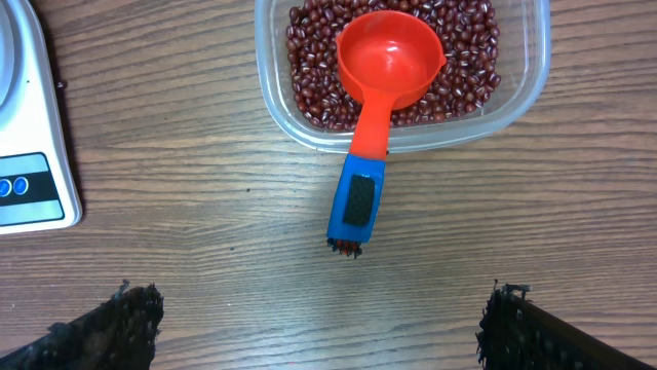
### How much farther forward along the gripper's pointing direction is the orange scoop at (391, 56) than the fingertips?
17.0 cm.

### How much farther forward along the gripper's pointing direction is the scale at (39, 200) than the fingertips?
16.1 cm.

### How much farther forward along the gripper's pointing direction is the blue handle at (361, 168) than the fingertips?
9.3 cm.

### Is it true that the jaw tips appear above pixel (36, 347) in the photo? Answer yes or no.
Yes.

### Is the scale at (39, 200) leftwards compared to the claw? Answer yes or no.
Yes.

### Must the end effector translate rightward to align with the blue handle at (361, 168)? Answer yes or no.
Yes.

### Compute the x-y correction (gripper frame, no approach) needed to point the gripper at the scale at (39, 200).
Go 23.0 cm left and 5.1 cm down.

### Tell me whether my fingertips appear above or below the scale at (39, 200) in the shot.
The fingertips appear below the scale at (39, 200) in the shot.

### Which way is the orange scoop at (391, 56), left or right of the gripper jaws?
Going by the photo, right.

